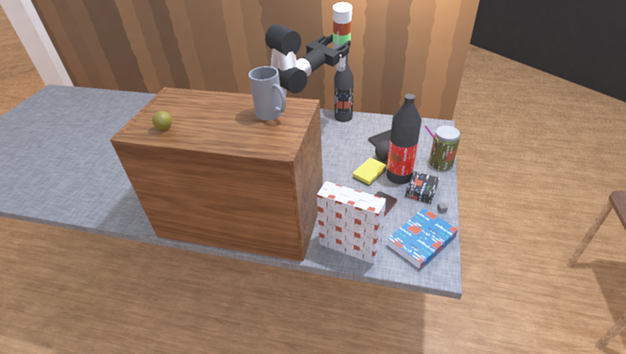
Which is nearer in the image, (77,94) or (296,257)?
(296,257)

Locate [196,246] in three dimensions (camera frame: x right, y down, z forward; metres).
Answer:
(-0.345, 0.207, 1.153)

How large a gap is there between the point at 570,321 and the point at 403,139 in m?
1.125

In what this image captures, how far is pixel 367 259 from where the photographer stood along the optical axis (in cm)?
107.5

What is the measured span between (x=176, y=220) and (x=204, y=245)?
11.3cm

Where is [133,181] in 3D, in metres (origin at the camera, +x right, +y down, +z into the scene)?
(-0.476, 0.011, 1.029)

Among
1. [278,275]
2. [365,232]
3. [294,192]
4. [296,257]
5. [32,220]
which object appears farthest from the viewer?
[278,275]

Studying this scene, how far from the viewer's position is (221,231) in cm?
108.8

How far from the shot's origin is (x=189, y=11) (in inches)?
66.76

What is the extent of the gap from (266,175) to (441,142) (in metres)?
0.662

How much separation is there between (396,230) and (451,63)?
0.806 metres

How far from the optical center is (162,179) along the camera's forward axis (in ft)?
3.267

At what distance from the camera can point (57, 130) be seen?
1.663 meters

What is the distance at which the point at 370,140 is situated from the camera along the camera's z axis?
1.491 meters

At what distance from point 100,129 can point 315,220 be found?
107.2 centimetres

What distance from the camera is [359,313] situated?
1.662 metres

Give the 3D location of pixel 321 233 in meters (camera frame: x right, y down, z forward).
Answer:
(0.024, 0.160, 1.097)

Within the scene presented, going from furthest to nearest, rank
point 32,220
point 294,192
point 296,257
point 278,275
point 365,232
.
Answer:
point 278,275 → point 32,220 → point 296,257 → point 365,232 → point 294,192

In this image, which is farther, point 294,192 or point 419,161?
point 419,161

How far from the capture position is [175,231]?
1.143m

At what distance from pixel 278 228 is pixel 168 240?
1.267 feet

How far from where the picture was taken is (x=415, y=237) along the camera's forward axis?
1.100 meters
